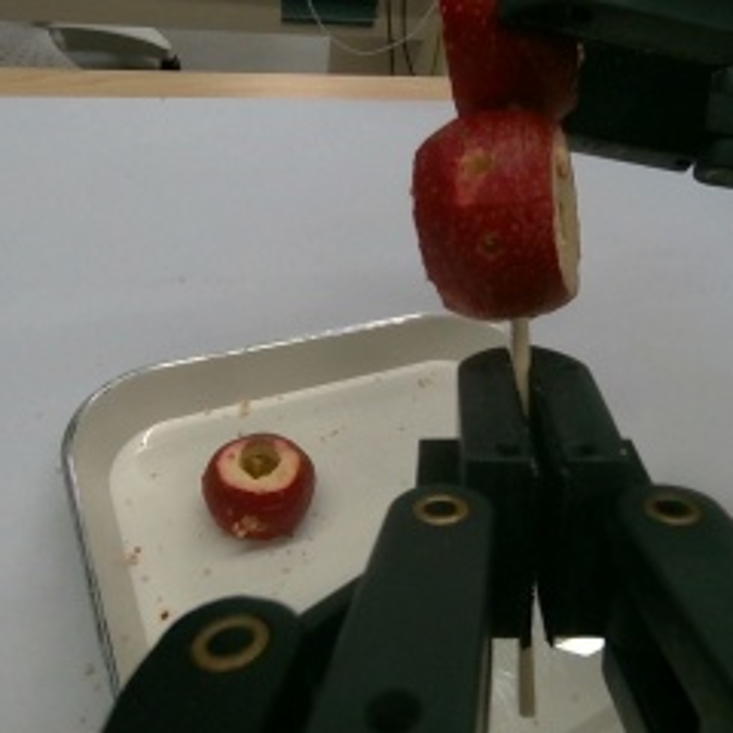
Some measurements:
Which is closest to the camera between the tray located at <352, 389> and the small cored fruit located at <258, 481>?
small cored fruit
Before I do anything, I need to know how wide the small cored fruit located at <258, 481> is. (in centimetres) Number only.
2.8
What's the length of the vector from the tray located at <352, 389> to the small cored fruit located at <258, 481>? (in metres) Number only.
0.064
